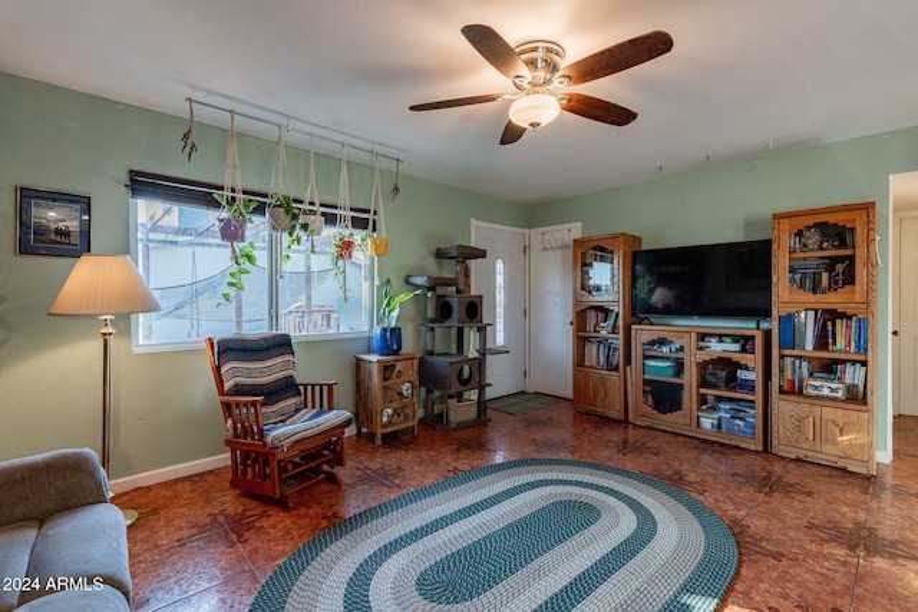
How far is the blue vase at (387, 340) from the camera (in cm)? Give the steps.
Endpoints: (387, 326), (387, 356)
True size ≈ 25.5 cm
Apparent size = 356 - 326 = 30 px
Focal length ≈ 430 px
Depth = focal length · true size / apparent size = 430 · 25.5 / 30 = 365.5 cm
